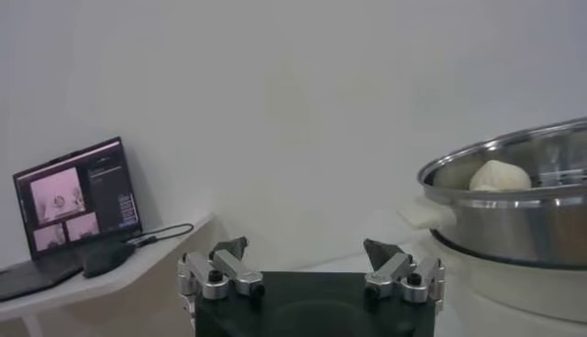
**What distance is point (126, 244) from the camera at?**
23.1 in

**What distance is point (187, 30) from the camera at?**
29.7 in

**What distance is point (472, 103) from the camera at?**
26.0 in

**What distance is point (503, 39) from the camera at?**
24.8 in

**What distance is point (52, 60) from the camera at?**
32.4 in

